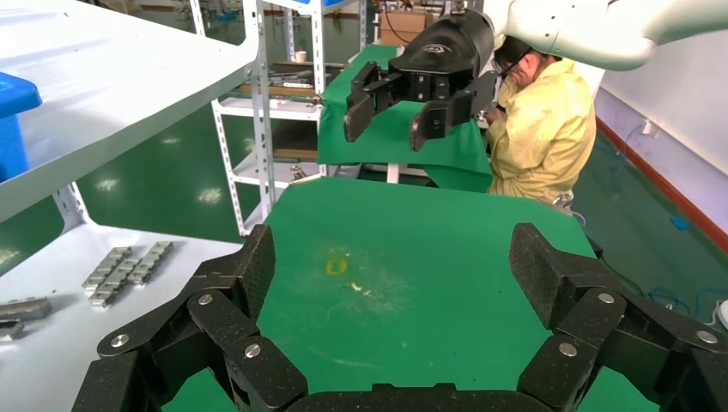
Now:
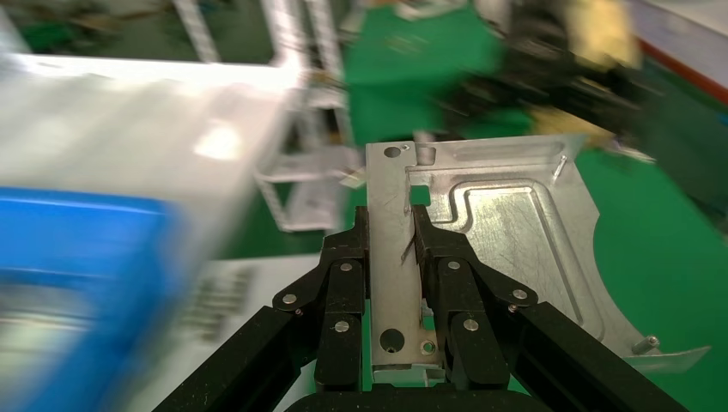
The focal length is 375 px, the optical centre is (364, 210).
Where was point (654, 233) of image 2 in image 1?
[474, 301]
